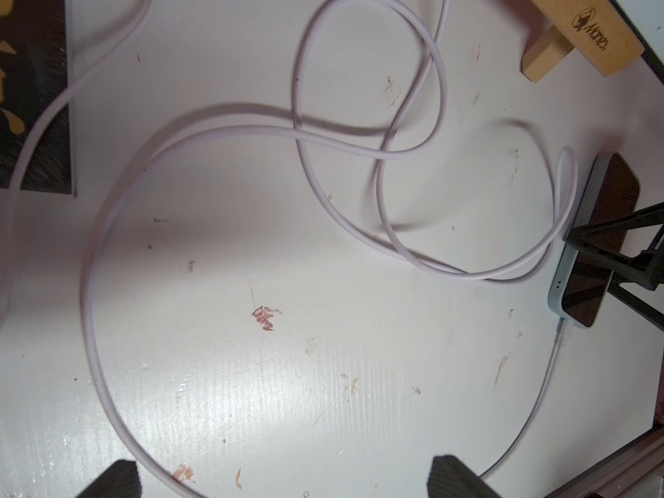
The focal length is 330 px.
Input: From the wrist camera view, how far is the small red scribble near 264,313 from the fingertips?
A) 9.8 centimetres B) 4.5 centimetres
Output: A
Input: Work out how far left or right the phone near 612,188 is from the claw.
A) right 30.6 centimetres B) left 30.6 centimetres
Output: A
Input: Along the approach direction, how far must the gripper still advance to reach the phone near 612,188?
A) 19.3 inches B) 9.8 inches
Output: B
